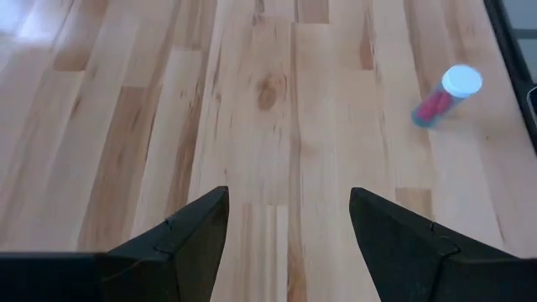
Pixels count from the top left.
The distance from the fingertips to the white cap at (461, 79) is 0.186m.
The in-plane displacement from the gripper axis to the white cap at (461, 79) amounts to 0.137m right and 0.038m up.
